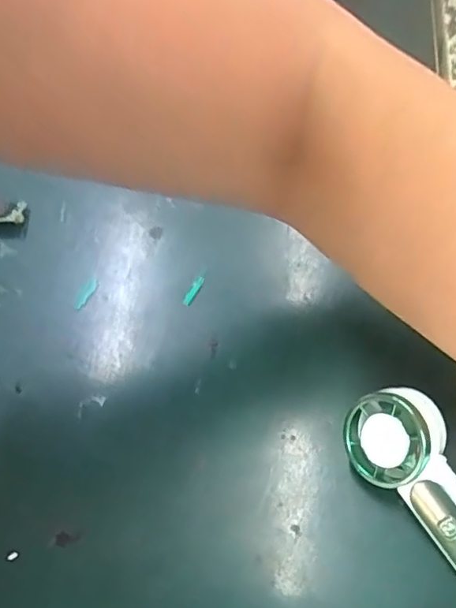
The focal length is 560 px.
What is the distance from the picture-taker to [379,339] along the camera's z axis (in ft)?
0.90

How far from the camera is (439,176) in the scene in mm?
187

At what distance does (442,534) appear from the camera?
0.20 metres

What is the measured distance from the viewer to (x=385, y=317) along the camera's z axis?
0.892 ft

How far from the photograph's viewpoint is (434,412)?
0.21 metres

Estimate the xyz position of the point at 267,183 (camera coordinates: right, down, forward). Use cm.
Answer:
(1.6, -3.9, 21.5)

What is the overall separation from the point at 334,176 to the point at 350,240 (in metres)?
0.02

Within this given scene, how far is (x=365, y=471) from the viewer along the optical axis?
22.2cm

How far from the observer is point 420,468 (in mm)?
209

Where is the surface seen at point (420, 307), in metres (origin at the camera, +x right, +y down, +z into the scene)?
(0.074, 0.002, 0.210)

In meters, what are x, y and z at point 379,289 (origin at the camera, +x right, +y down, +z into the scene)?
(0.061, -0.004, 0.224)

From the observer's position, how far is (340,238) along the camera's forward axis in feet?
0.70

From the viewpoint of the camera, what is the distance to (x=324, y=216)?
0.691 feet
